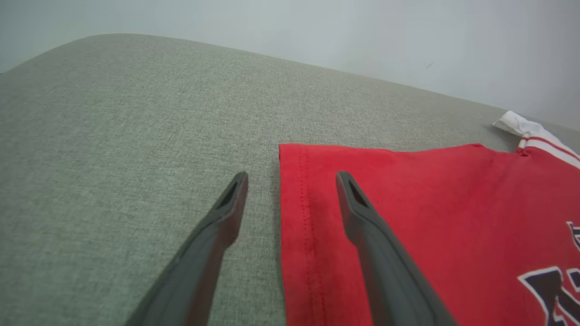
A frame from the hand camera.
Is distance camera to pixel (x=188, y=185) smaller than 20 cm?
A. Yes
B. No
A
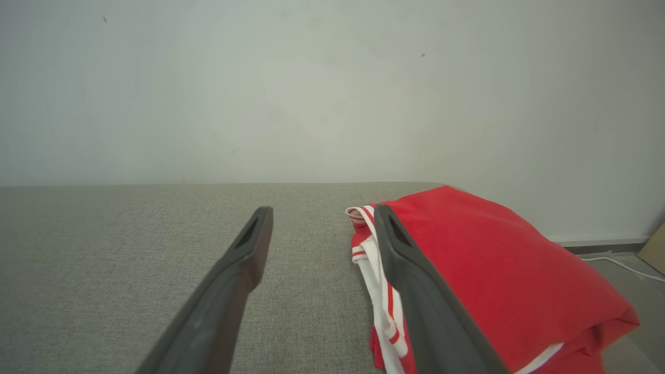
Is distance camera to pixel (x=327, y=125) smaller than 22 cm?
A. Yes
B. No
B
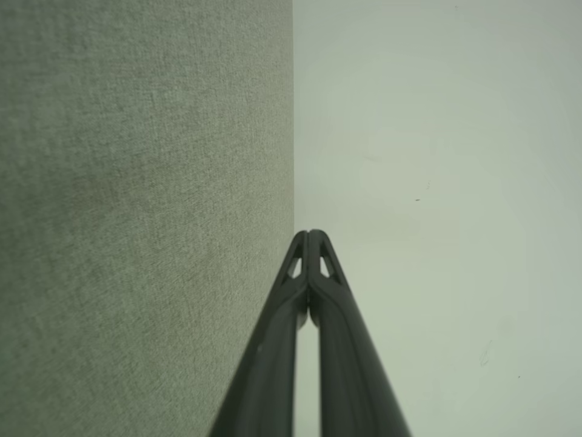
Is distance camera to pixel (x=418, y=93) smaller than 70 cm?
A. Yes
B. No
A
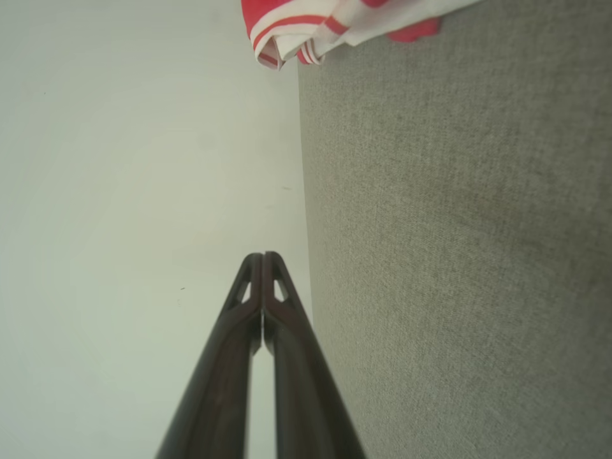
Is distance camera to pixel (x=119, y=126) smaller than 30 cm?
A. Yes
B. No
B
